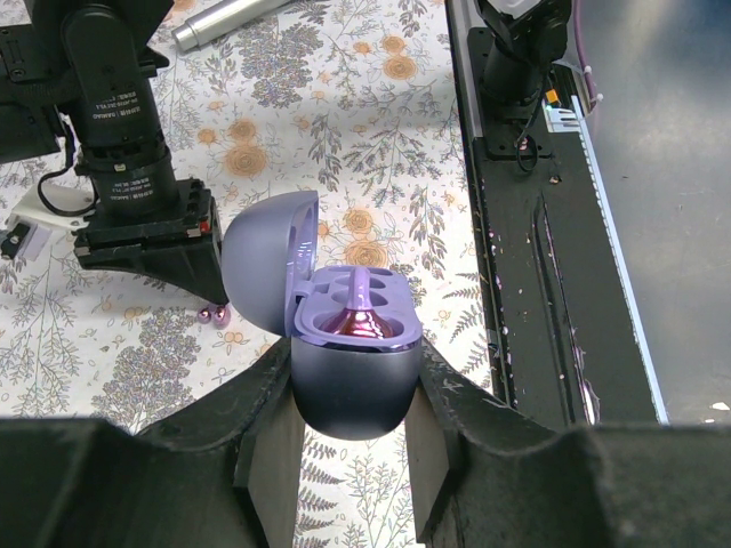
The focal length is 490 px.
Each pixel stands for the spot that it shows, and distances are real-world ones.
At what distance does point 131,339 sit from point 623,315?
1.467 feet

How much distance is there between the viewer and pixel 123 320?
442 mm

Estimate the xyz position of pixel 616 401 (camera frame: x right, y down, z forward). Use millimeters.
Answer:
(214, 109, 417)

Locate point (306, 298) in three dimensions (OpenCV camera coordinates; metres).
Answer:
(-0.012, 0.005, 0.103)

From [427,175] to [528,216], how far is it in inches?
4.39

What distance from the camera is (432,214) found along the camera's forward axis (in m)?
0.500

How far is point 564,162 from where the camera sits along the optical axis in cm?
52.7

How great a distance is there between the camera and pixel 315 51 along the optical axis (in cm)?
59.9

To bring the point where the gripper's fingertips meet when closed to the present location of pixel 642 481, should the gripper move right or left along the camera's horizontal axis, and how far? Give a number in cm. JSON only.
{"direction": "right", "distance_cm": 2.1}

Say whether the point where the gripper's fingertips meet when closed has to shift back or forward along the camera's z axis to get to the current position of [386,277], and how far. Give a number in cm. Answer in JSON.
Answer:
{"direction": "back", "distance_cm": 2.8}

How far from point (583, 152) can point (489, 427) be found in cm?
53.0

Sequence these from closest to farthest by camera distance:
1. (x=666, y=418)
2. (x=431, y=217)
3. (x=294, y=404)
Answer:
(x=294, y=404), (x=666, y=418), (x=431, y=217)

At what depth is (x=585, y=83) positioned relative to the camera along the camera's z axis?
0.578 meters

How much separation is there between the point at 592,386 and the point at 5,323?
525mm

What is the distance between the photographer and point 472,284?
0.466m

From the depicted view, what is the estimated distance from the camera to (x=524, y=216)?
499 millimetres

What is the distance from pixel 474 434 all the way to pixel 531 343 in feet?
1.294

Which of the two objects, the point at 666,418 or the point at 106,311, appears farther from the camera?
the point at 106,311

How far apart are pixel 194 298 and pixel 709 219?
1.707 feet

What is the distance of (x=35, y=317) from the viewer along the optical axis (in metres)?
0.440

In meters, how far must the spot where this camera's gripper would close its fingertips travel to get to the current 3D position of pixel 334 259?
0.328

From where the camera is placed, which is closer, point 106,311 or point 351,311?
point 351,311

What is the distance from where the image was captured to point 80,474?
0.034m

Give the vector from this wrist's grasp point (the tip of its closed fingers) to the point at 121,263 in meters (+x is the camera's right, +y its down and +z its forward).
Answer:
(-0.186, -0.029, 0.229)

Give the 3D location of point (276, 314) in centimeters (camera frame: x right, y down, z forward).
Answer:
(-1.7, 0.8, 9.5)

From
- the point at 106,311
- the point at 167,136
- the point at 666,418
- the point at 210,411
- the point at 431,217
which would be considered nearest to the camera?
the point at 210,411
